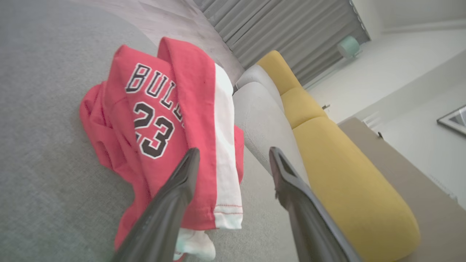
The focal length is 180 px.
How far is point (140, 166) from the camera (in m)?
0.13
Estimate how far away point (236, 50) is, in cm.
333.8
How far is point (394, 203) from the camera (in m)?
0.69
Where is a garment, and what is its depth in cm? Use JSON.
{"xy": [157, 112], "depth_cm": 12.9}
